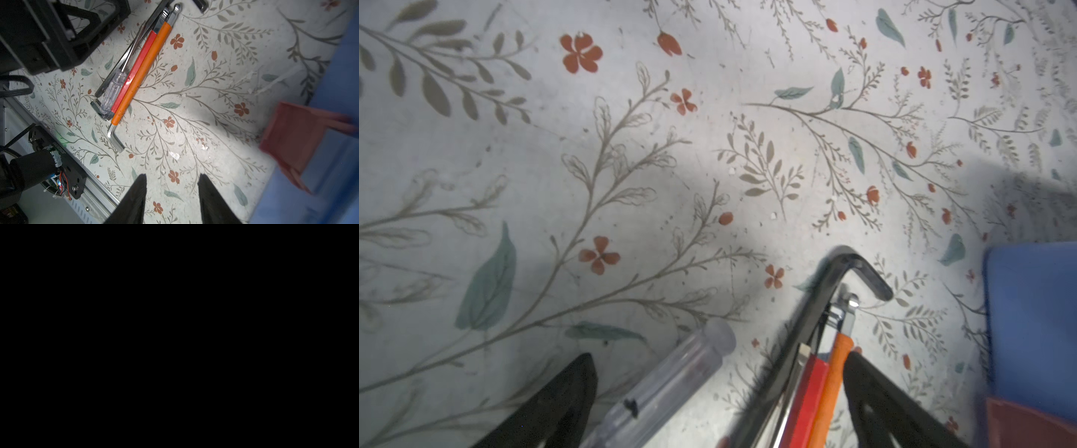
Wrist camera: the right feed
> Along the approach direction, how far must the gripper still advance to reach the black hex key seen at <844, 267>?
5.2 cm.
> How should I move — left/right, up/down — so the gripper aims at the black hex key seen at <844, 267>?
7.1 cm right, 0.5 cm up.
